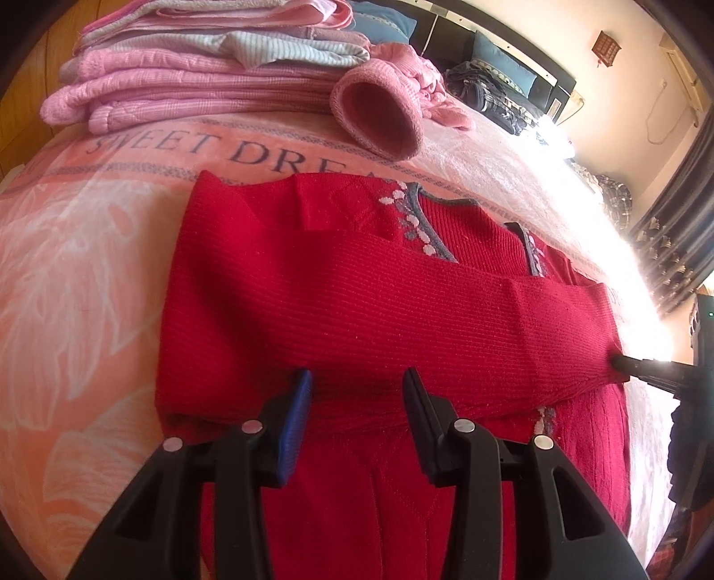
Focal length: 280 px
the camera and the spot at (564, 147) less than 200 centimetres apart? yep
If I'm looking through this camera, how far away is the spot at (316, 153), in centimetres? Around 23.9 centimetres.
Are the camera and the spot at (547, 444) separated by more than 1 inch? yep
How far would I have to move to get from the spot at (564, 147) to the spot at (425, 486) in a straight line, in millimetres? It's about 1624 millimetres.
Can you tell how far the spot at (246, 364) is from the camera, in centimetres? About 11.3 centimetres from the camera.
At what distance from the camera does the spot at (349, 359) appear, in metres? 0.126 metres, roughly.
